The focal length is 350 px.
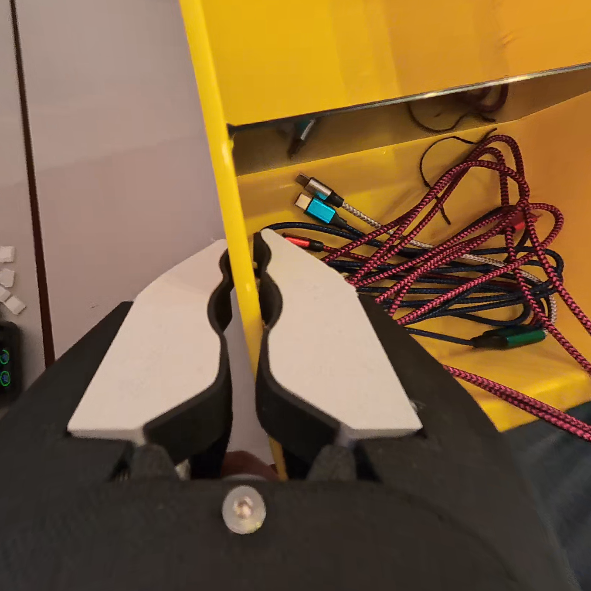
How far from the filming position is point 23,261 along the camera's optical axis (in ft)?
1.00

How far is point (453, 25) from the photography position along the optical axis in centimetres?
20.4

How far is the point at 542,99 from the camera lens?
190 mm

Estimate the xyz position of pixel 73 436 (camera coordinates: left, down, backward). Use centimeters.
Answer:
(4.0, 2.5, -5.9)

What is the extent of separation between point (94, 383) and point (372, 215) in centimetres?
17.8

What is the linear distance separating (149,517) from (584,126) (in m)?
0.26

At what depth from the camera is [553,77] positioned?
0.16 m

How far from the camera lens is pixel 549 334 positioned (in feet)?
0.79

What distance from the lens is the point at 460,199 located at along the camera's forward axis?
0.733 feet

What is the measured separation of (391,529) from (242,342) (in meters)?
0.27

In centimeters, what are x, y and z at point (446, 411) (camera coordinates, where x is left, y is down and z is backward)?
(-2.7, 2.1, -7.3)

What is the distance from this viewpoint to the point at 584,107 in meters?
0.20

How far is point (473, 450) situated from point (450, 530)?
17mm

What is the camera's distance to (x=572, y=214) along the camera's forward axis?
0.718 feet

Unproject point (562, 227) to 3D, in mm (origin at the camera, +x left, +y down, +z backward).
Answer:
(-149, -42, -225)

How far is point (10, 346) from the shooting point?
27.7cm
